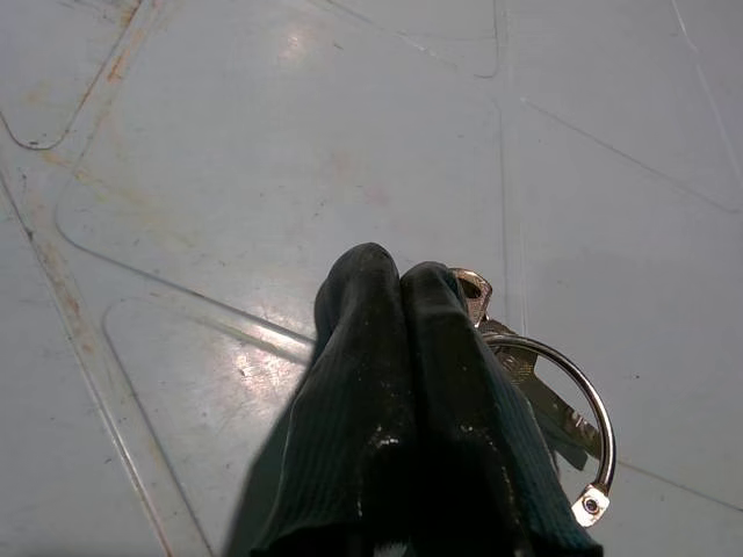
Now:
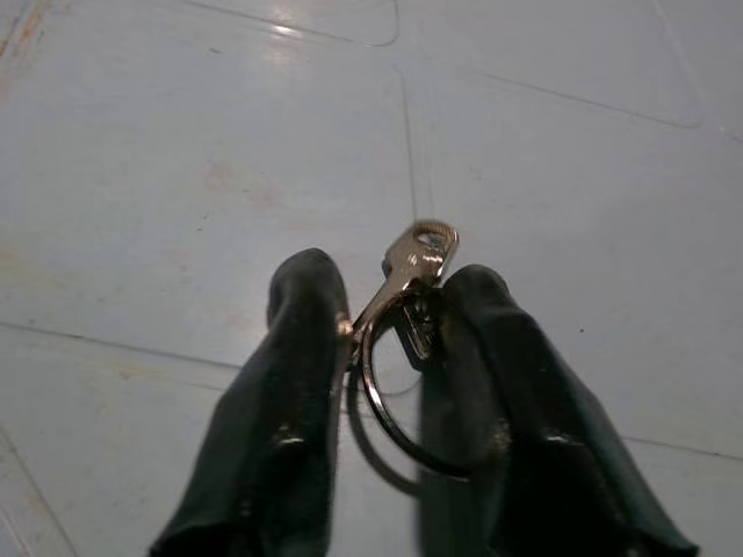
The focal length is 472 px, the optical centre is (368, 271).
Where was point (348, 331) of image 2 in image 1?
hidden
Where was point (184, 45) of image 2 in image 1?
[310, 35]
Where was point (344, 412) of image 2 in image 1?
hidden
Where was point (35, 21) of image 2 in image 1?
out of view
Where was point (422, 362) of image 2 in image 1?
hidden
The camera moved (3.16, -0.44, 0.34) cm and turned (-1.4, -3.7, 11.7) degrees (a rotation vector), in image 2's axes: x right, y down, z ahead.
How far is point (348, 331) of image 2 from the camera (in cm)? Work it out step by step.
Match in image 1: hidden, so can't triangulate
Estimated depth ≈ 9.7 cm
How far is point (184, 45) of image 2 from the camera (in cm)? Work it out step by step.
Match in image 1: (310, 35)
Lens distortion: small
Without the rotation = (310, 35) rotated by (1.4, 3.7, -11.7) degrees = (292, 36)
Shift in x = 292 - 184 = 108 px
Pixels from centre = 292 - 368 = -76 px
Depth = (focal length × move right - pixels from centre × move ahead) / shift = (472 × 3.16 - (-76) × 0.34) / 108 = (1491.52 - (-25.84)) / 108 = 1517.36 / 108 = 14.0 cm
